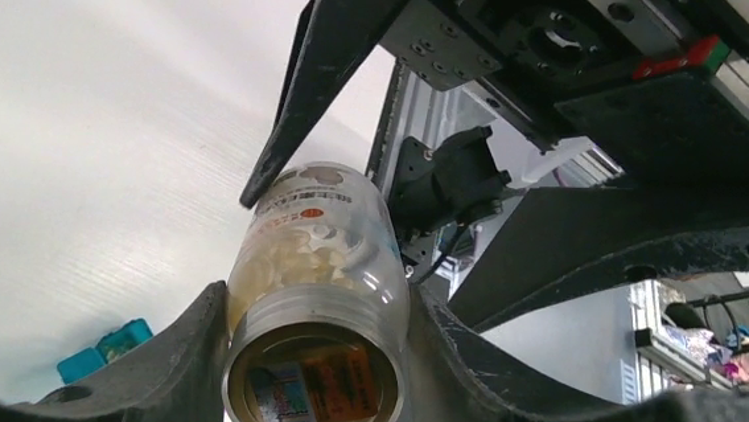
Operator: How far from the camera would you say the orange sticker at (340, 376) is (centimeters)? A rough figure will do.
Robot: 11 cm
